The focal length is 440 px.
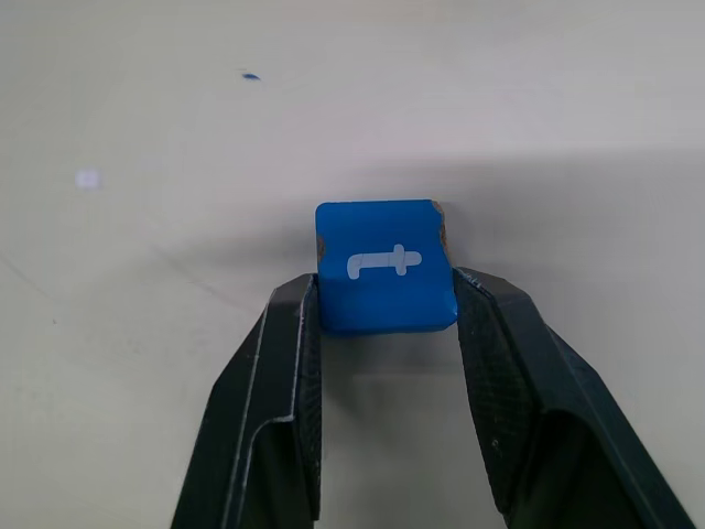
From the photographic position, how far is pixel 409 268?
9.8 centimetres

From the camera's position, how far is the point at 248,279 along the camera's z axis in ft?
0.366

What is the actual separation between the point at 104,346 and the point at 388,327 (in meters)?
0.068

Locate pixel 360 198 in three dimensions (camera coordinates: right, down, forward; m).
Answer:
(0.004, -0.018, 0.120)

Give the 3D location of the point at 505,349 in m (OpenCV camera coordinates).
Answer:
(0.025, 0.013, 0.067)

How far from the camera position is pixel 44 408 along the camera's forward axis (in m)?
0.099

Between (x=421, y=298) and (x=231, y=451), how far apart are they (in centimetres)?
5.4

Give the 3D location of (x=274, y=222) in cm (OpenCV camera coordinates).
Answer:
(-1.9, -1.1, 11.6)

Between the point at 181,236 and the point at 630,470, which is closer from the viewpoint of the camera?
the point at 630,470

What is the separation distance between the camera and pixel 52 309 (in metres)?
0.105

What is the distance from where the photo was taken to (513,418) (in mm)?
64

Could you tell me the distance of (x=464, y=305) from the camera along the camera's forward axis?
0.090 meters

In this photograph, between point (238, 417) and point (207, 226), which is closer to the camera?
point (238, 417)

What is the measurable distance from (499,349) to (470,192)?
61mm

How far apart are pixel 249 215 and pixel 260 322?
0.162 ft

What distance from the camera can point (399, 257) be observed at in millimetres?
99

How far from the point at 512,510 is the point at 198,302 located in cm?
8.1

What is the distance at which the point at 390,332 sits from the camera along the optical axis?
0.315 ft

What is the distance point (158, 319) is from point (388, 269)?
58 mm

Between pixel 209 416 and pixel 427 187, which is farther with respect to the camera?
pixel 427 187

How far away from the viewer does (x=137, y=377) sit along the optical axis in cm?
10.2
